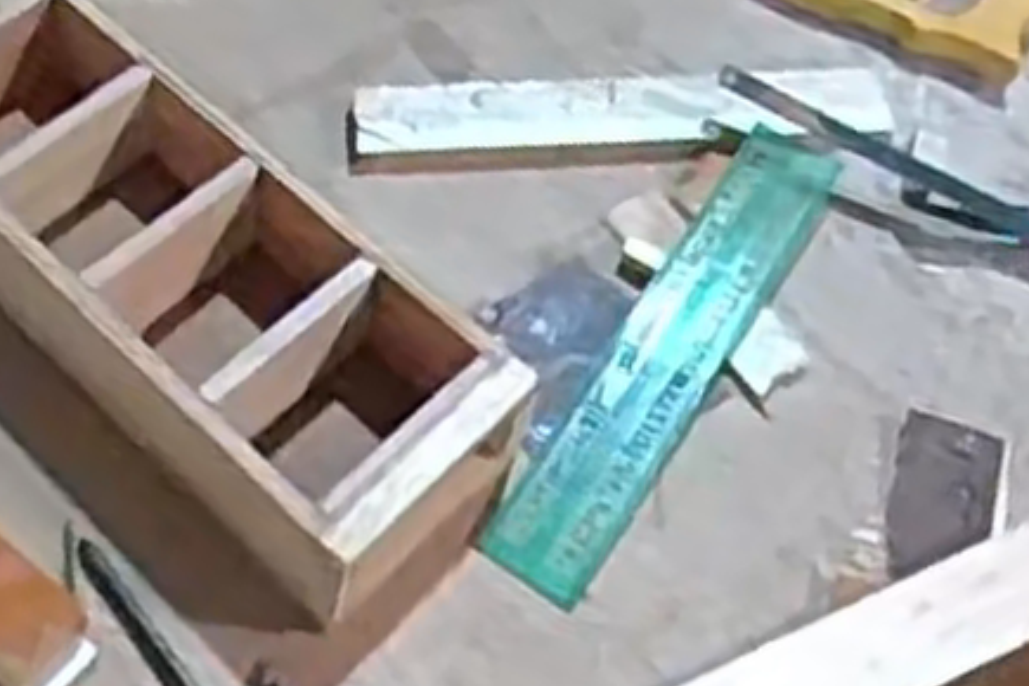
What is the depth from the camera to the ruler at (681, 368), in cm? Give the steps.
Edges: (805, 145), (520, 581)
Actual span across the view ~ 22.5 cm
Apparent span = sqrt((805 - 520)**2 + (581 - 145)**2) = 521 px
Focal length ~ 1660 px
Distance = focal length * actual span / apparent span = 1660 * 22.5 / 521 = 71.7 cm
